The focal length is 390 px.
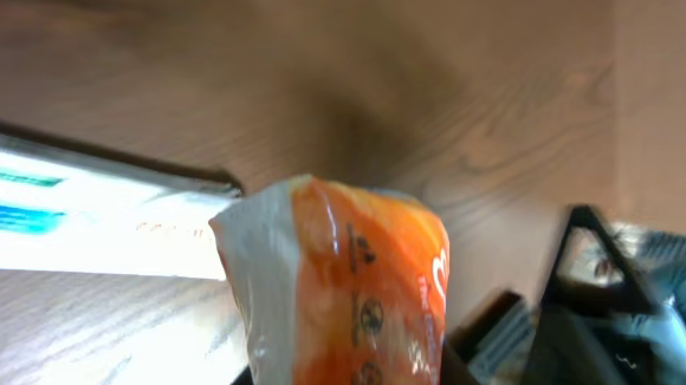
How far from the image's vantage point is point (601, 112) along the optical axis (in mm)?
601

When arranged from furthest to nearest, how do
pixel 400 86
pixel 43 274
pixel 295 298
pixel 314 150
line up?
pixel 400 86 > pixel 314 150 > pixel 43 274 > pixel 295 298

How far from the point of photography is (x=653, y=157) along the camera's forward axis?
1.947 feet

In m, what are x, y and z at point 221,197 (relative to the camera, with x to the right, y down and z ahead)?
(-0.080, 0.004, 0.255)

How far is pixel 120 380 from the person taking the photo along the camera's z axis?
0.23 meters

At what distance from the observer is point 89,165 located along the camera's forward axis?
0.21 m

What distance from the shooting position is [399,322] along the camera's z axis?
67mm

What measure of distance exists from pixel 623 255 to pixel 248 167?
24.0cm

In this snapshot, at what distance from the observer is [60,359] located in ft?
0.70

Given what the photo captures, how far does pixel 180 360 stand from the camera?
9.94 inches

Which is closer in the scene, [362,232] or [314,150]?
[362,232]

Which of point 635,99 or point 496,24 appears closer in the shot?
point 496,24

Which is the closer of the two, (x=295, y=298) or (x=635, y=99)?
(x=295, y=298)

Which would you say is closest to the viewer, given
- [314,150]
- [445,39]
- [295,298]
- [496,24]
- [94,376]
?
[295,298]

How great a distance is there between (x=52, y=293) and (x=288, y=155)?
161 mm

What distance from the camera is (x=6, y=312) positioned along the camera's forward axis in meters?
0.20

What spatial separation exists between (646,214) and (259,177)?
681 mm

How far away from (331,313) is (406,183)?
300 mm

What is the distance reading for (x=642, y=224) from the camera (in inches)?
25.41

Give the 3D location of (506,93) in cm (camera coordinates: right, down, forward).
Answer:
(18.8, -11.3, 43.7)

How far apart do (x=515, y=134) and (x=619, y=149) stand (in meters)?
0.31

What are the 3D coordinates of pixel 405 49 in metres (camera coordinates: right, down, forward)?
(0.054, -0.125, 0.335)
